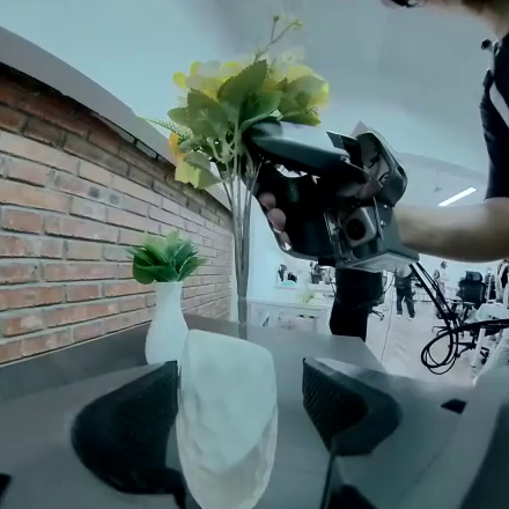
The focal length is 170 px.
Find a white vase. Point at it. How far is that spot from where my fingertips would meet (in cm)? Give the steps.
Where the fingertips would meet: at (257, 359), depth ≈ 11.0 cm
White vase: at (168, 330), depth ≈ 33.0 cm
Ahead = object depth - fingertip depth = 33.0 - 11.0 = 22.0 cm
Right of the fingertips ≈ -16.5 cm
Down from the fingertips ≈ 4.9 cm
Distance = √(ahead² + right² + down²) = √(22.0² + (-16.5)² + 4.9²) = 27.9 cm
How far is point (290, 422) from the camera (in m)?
0.23
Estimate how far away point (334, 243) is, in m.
0.15
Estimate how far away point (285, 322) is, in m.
1.30
